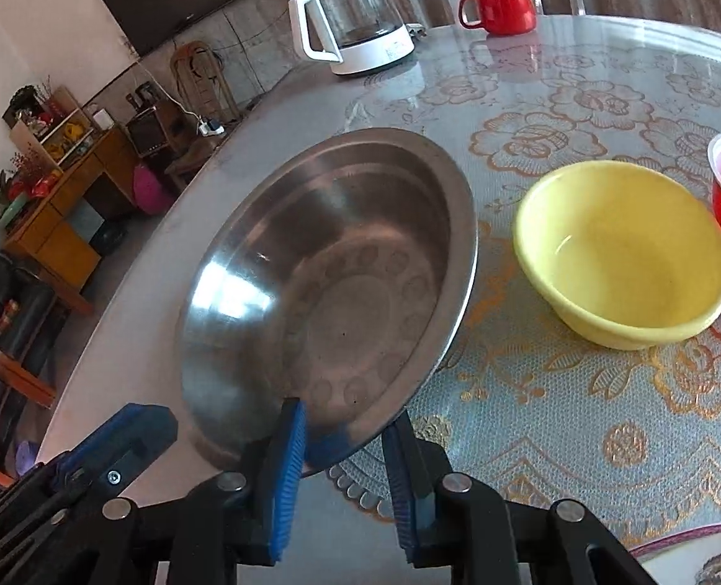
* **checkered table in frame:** No
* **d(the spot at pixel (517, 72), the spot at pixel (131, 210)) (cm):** 291.2
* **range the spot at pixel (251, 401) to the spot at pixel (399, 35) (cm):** 52.4
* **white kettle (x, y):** (352, 24)
